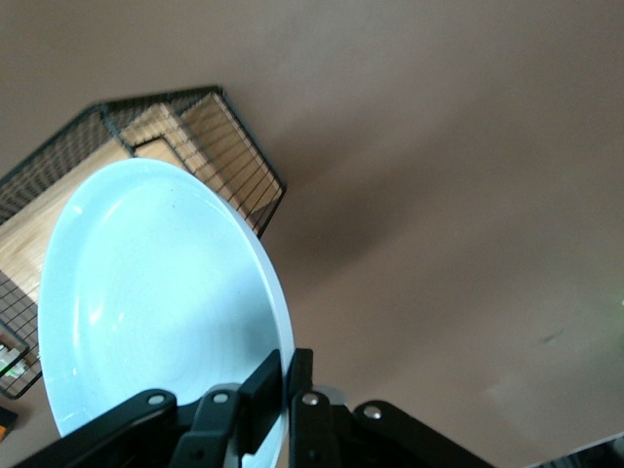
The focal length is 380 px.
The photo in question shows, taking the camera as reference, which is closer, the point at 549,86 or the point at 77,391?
the point at 77,391

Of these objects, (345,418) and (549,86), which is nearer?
(345,418)

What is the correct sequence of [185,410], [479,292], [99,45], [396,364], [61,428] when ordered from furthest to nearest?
1. [396,364]
2. [479,292]
3. [99,45]
4. [61,428]
5. [185,410]

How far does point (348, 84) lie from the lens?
17.88 inches

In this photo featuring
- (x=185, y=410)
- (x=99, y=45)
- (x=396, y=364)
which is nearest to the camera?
(x=185, y=410)

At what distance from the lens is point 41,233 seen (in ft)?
1.316

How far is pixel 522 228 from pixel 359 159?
0.240 metres

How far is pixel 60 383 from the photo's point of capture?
0.205 metres

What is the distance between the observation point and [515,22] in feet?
1.341

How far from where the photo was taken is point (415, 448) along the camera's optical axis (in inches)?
3.72

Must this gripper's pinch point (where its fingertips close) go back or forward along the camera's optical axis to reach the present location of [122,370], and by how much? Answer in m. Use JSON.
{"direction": "forward", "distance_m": 0.041}

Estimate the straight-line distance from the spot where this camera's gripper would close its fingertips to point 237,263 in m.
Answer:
0.053

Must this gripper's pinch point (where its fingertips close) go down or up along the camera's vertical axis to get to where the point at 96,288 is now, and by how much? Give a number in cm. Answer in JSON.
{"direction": "up", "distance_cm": 3.1}

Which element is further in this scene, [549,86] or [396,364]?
[396,364]

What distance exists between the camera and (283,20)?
433 millimetres

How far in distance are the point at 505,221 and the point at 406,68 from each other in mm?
240

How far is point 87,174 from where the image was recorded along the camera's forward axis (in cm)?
36.6

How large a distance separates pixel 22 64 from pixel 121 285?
46.3 centimetres

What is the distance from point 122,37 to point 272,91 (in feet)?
0.637

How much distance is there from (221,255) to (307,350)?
56 mm

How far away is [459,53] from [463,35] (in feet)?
0.059

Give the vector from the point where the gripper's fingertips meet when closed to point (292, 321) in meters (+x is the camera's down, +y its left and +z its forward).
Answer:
(0.078, 0.024, 0.445)

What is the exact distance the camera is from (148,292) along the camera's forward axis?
0.631ft

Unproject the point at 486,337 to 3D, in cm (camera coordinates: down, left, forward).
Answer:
(15.9, -26.7, 58.4)

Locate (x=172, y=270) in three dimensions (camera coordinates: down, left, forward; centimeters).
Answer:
(1.7, 7.0, 18.5)

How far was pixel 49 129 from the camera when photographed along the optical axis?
51.5 centimetres

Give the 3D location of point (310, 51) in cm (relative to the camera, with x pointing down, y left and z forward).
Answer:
(-21.8, 0.5, 44.3)
